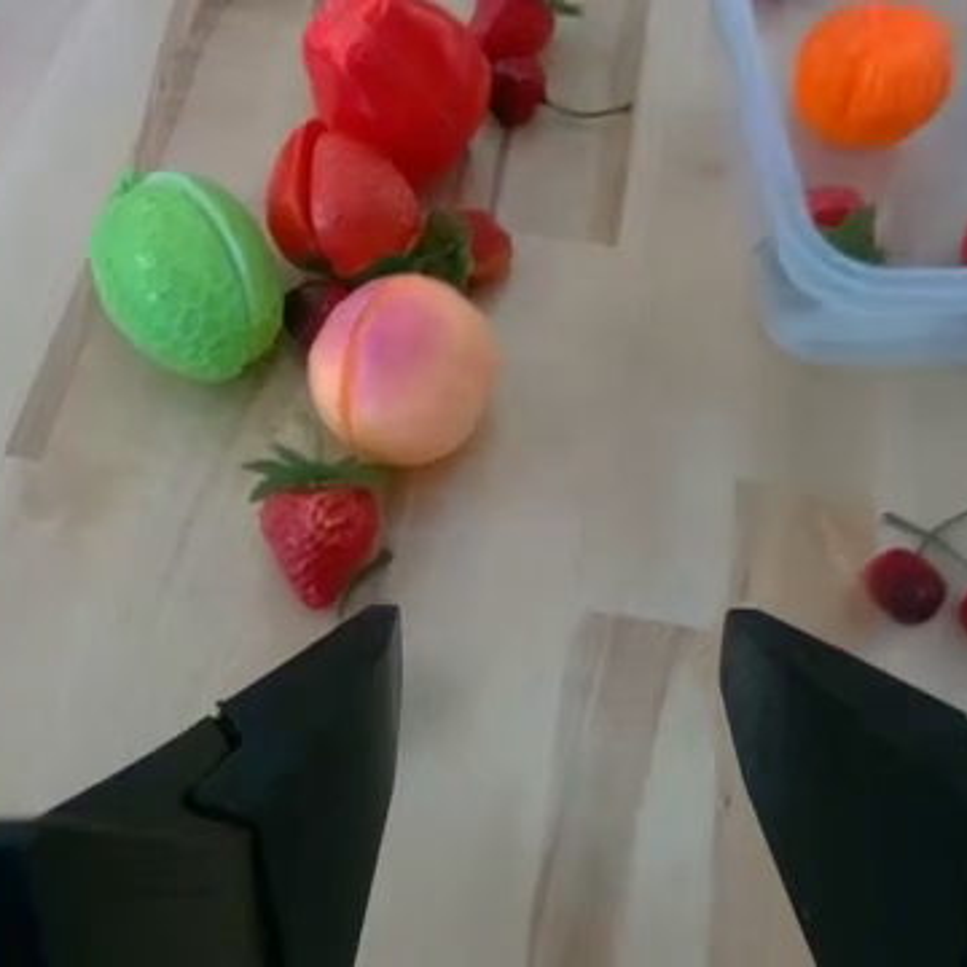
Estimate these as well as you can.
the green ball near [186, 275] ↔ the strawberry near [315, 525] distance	7.9 centimetres
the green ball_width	6.4 centimetres
